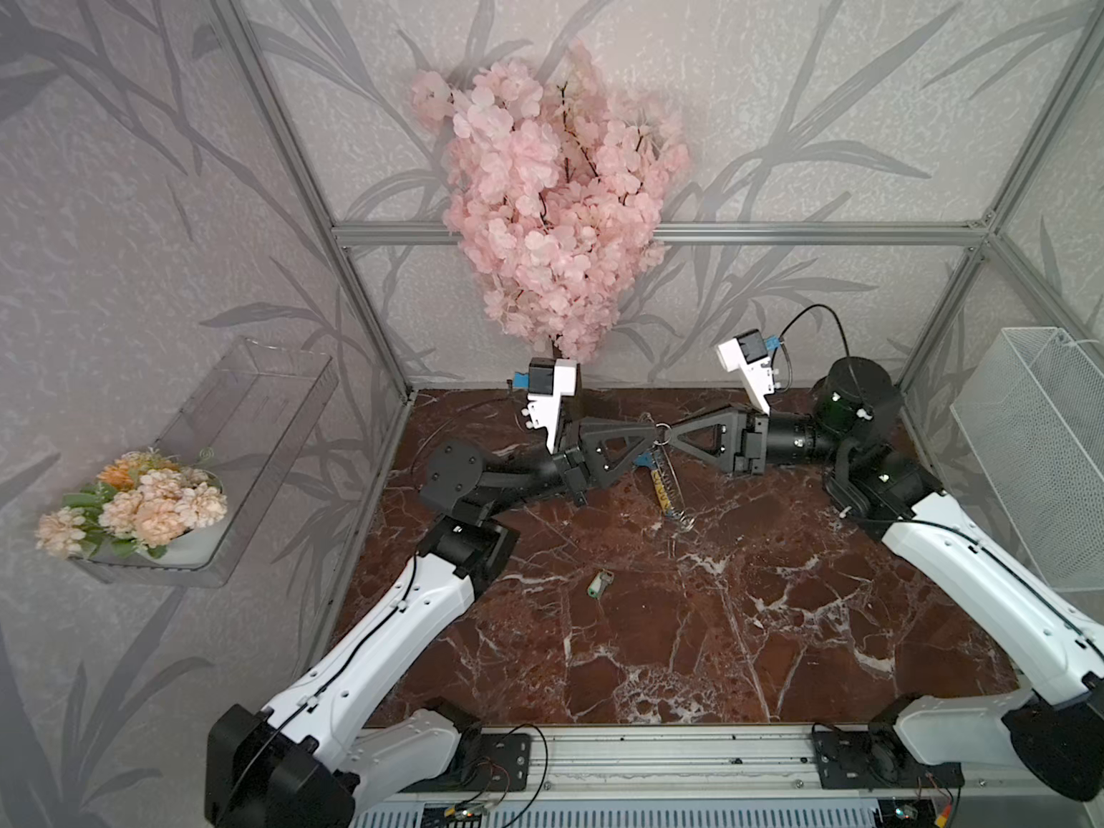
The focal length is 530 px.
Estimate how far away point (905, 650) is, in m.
0.86
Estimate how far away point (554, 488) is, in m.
0.55
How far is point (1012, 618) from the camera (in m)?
0.43
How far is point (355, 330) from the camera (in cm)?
108.7
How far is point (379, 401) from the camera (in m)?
1.19
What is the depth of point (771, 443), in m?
0.55
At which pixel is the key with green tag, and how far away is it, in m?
(602, 579), 0.928 m
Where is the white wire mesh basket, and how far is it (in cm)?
(1066, 497), 79.1 cm
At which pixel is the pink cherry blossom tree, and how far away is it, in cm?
(555, 218), 76.3 cm
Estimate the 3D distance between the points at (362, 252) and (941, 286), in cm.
114.8
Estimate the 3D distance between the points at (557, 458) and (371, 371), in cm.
82.2
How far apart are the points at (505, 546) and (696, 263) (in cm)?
71.5
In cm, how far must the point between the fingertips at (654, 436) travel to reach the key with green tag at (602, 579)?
45.8
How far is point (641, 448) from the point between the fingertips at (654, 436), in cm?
1.8
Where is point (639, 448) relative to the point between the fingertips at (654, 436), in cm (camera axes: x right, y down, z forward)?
-1.6, 1.3, -0.1
